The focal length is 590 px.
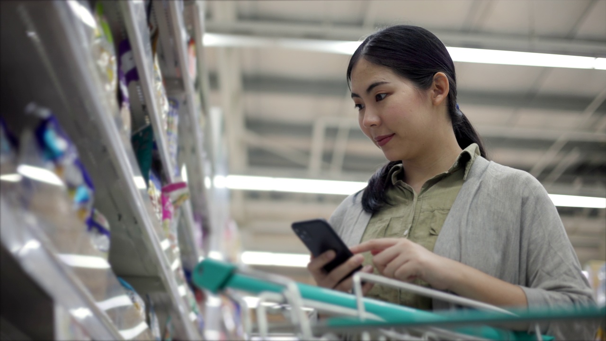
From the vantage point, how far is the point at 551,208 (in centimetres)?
117

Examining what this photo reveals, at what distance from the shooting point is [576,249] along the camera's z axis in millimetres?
6129

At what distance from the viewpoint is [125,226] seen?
1.98m

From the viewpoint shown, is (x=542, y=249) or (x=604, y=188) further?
(x=604, y=188)

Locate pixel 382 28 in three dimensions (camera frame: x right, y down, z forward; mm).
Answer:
(201, -359, 1482)

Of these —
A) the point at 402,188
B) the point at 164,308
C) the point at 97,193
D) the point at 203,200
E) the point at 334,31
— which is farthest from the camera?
the point at 334,31

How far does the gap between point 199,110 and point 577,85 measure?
3619mm

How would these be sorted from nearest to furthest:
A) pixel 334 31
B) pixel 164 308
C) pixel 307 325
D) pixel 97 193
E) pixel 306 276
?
pixel 307 325, pixel 97 193, pixel 164 308, pixel 334 31, pixel 306 276

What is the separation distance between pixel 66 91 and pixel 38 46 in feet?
0.45

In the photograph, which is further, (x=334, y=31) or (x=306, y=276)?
(x=306, y=276)

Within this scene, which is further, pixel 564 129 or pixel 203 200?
pixel 564 129

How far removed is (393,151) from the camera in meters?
1.34

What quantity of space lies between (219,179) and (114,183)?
2.75 meters

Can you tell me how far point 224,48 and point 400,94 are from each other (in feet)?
18.7

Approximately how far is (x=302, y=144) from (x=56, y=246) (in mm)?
7767

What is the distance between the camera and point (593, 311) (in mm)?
628

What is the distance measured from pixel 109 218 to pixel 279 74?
5.59 meters

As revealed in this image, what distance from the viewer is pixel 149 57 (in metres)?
2.02

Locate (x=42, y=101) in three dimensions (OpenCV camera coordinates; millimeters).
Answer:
(-623, -165, 1398)

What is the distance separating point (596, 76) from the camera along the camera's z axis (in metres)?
2.34

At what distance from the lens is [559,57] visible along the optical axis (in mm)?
4363

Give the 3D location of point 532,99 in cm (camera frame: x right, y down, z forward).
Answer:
(257, -79, 656)

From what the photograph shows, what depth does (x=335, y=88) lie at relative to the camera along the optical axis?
7.39 metres
